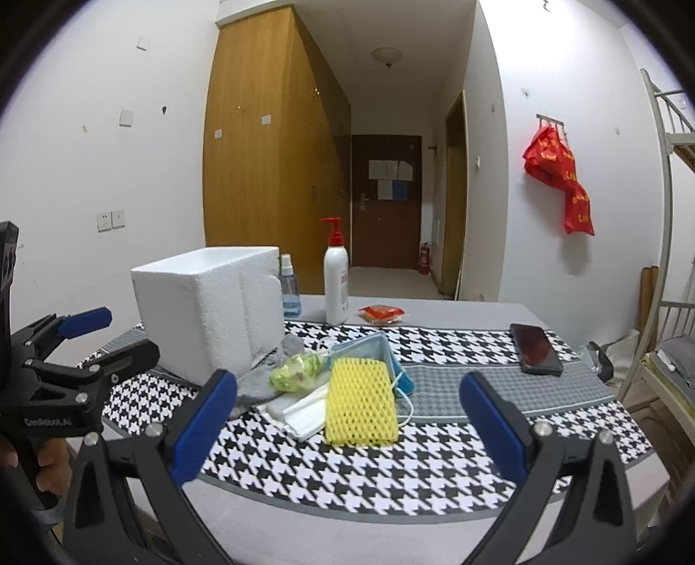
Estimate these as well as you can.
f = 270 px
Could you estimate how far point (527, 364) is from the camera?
12.9 inches
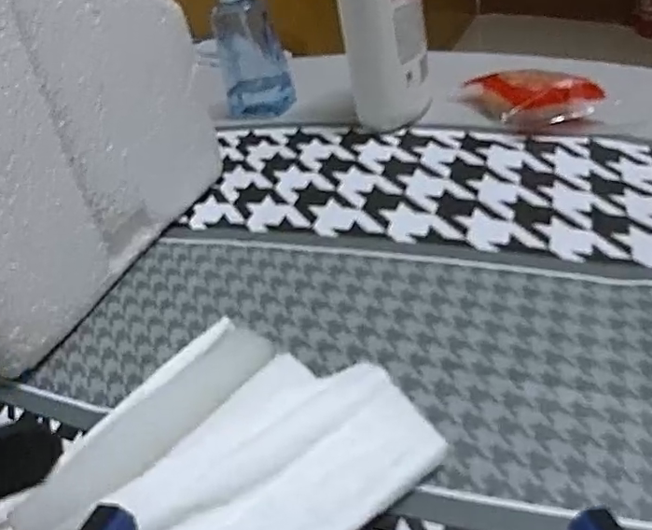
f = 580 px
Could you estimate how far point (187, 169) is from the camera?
11.7 inches
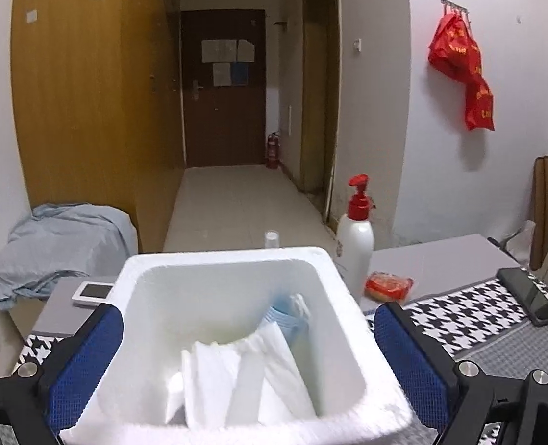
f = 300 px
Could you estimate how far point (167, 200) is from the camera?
89.9 inches
